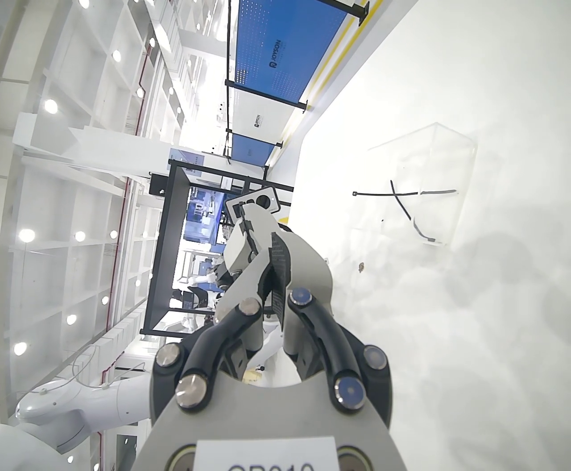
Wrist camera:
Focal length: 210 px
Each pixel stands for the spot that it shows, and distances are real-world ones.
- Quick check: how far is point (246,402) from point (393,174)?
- 27.7 cm
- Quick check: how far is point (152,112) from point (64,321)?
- 357.6 cm
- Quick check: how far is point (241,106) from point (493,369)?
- 332.9 cm
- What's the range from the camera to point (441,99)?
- 19.9 cm
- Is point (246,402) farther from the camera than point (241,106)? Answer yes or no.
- no
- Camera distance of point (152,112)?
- 364.0 cm
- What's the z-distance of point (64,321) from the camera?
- 303.8 cm
